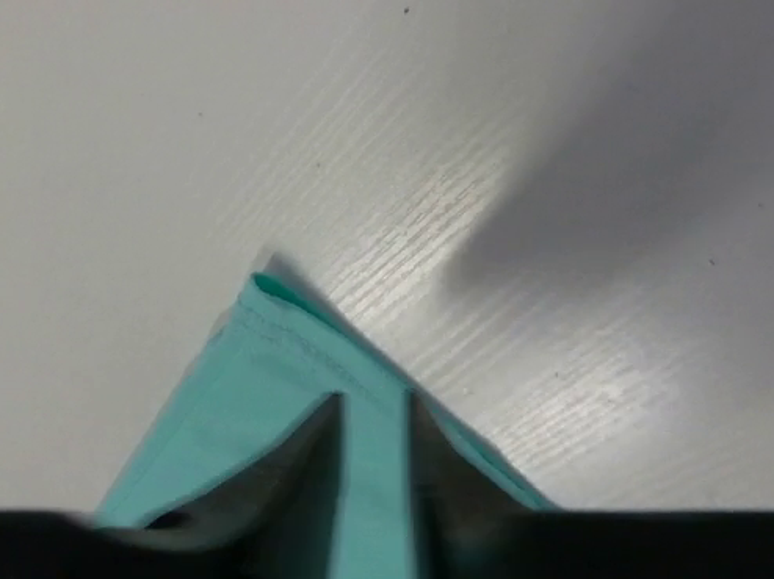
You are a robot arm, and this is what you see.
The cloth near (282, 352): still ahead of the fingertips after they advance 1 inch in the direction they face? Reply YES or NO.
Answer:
YES
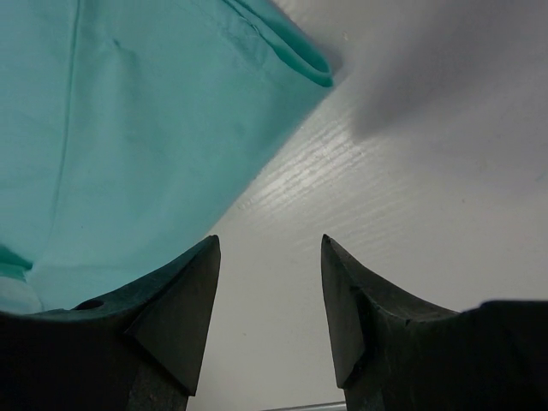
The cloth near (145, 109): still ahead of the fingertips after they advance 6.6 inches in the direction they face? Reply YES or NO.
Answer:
NO
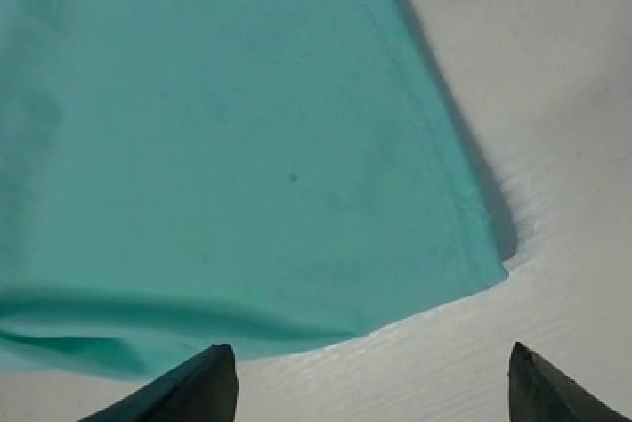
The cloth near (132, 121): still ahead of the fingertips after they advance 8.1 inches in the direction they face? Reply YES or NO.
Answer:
NO
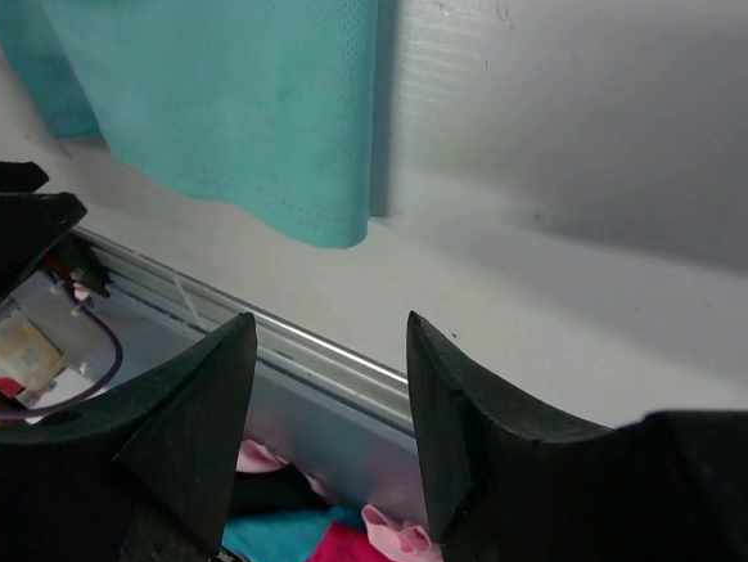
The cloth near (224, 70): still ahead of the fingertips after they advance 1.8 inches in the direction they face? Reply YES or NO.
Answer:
YES
